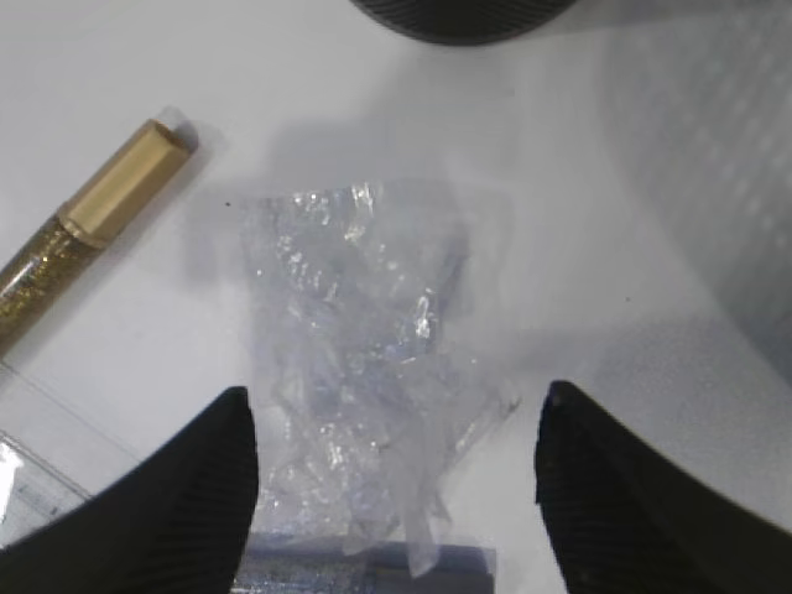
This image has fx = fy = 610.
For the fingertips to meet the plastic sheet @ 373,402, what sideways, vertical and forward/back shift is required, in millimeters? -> Left: 5 mm, down: 23 mm and forward: 31 mm
